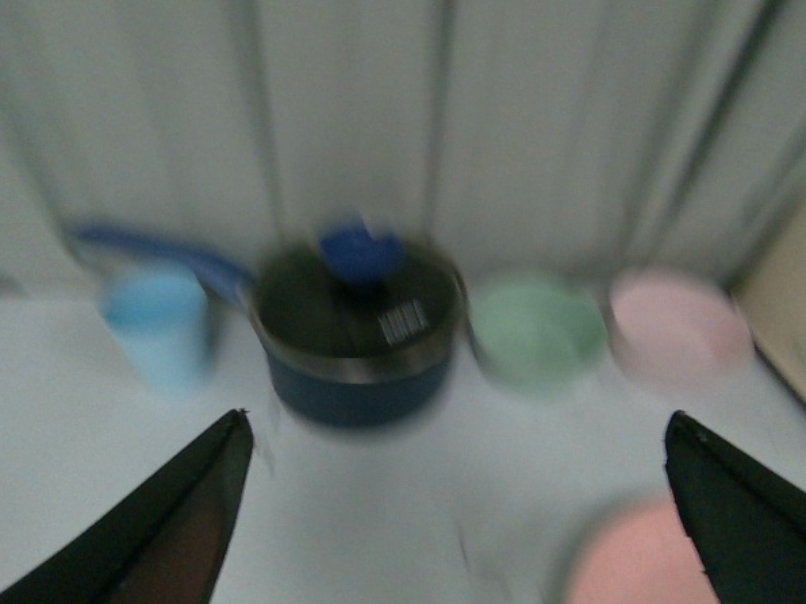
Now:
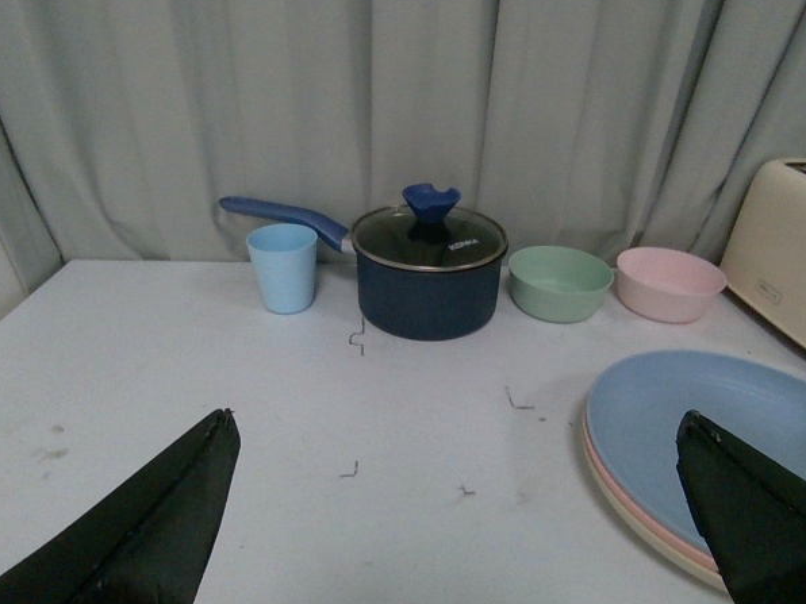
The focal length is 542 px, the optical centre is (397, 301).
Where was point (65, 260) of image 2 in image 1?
out of view
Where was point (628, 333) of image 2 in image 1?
[623, 413]
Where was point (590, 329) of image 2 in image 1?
[574, 406]
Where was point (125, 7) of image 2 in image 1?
out of view
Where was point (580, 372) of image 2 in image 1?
[561, 494]
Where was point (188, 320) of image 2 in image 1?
[27, 407]
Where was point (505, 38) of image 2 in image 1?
[471, 2]
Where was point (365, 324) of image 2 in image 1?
[280, 407]
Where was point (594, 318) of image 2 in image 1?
[580, 386]
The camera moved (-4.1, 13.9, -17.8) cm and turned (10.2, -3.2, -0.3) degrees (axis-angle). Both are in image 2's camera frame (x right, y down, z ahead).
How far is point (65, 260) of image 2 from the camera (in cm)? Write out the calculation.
In image 1: out of view, so can't triangulate
Depth ≈ 71.2 cm
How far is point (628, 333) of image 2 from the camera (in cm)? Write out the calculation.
In image 1: (623, 413)
Lens distortion: small
With the camera's turn undone = (623, 413) rotated by (-10.2, 3.2, 0.3) degrees = (673, 525)
Shift in y = 525 - 333 = 192 px
Pixels from centre = 525 - 301 = 224 px
Depth = (focal length * move down - pixels from centre * move ahead) / shift = (542 * 13.9 - 224 * (-17.8)) / 192 = (7533.8 - (-3987.2)) / 192 = 11521 / 192 = 60.0 cm
